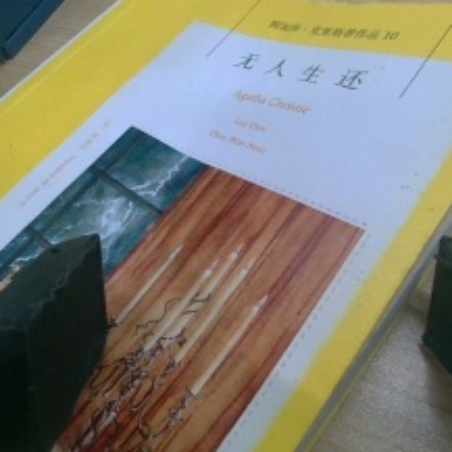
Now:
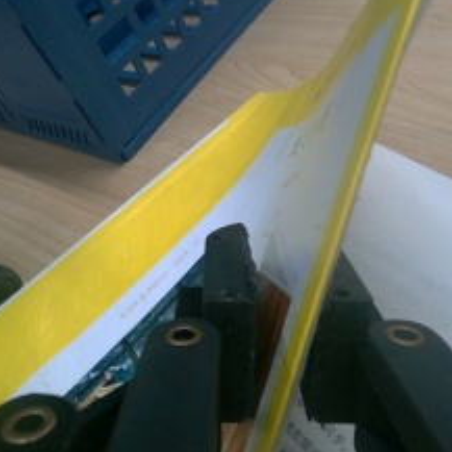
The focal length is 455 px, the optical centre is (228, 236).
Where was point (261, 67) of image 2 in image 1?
out of view
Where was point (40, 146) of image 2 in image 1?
out of view
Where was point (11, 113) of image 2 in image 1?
out of view
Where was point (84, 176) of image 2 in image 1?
out of view
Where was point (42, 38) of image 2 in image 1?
out of view
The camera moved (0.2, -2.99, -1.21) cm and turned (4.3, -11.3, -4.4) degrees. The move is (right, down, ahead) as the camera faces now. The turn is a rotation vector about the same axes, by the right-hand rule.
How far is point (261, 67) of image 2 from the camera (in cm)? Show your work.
Match in image 1: out of view, so can't triangulate
Depth by eye ≈ 24.0 cm
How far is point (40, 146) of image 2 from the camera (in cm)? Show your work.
Match in image 1: out of view, so can't triangulate
Depth by eye ≈ 26.4 cm
